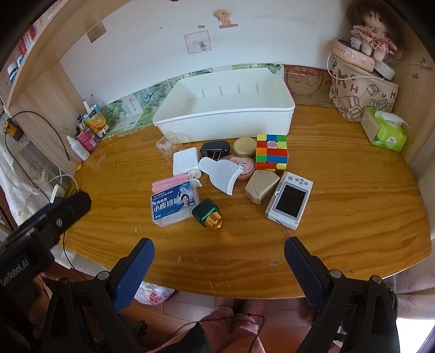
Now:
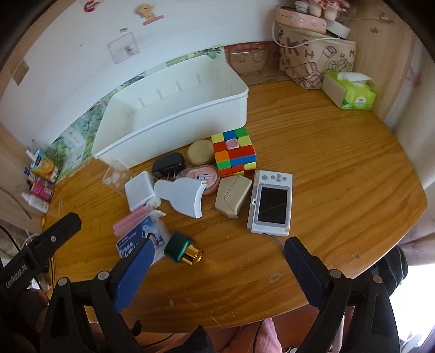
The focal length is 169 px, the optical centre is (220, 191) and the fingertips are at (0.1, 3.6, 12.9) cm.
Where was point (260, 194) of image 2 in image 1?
[283, 189]
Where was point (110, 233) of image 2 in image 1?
[146, 190]
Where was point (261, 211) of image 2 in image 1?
[280, 203]
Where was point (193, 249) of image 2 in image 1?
[216, 215]
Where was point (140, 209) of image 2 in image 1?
[182, 175]
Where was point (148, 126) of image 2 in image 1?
[206, 113]
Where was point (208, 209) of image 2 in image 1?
[238, 191]
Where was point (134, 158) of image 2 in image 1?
[187, 136]
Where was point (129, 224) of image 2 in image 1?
[168, 184]
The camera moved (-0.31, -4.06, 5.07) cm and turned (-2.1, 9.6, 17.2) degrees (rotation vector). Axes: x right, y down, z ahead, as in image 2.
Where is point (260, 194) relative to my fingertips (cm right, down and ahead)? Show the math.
Match in image 1: (283, 189)
Lens distortion: small
With the camera's turn undone = (283, 189) rotated by (2.1, -9.6, -17.2) degrees = (249, 169)
Shift in y = 169 − 194 = -25 px
Pixels from centre = 169 − 191 = -22 px
Depth = (focal length × move down − pixels from centre × move ahead) / shift = (169 × (-4.06) − (-22) × 5.07) / (-25) = (-686.14 − (-111.54)) / (-25) = -574.6 / (-25) = 23.0 cm
Right of the camera = (x − centre x) × depth / focal length = (260 − 220) × 23.0 / 169 = 5.4 cm
Down from the camera = (y − centre y) × depth / focal length = (194 − 191) × 23.0 / 169 = 0.4 cm
Offset = (right, down, depth) − fingertips = (5.4, 0.4, 23.0) − (0.1, 3.6, 12.9) = (5.3, -3.2, 10.1) cm
Is that point where the fingertips would close? no
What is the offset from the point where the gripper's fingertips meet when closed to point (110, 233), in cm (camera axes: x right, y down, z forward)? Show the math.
Match in image 1: (146, 190)
Lens distortion: too large to triangulate
Depth ≈ 27.1 cm
Right of the camera ≈ -21.4 cm
Down from the camera ≈ 8.2 cm
Offset = (right, down, depth) − fingertips = (-21.4, 8.2, 27.1) − (0.1, 3.6, 12.9) = (-21.5, 4.6, 14.2) cm
Is that point where the fingertips would close? no
